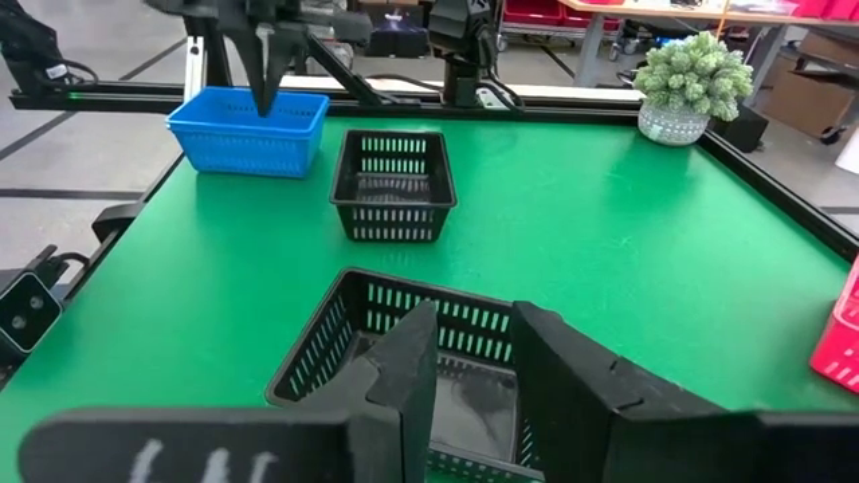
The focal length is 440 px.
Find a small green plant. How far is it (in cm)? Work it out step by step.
Pixel: (695, 75)
Edge pixels: (688, 107), (703, 32)
Span in the image = √((703 − 688)² + (107 − 32)²) = 76 px
True span ≈ 10.3 cm
Depth = focal length × true span ÷ span in the image = 440 × 10.3 ÷ 76 = 59.6 cm
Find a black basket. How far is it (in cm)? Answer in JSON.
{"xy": [392, 192], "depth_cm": 47.9}
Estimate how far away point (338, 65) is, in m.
0.60
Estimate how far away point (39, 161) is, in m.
2.09
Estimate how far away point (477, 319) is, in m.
0.29
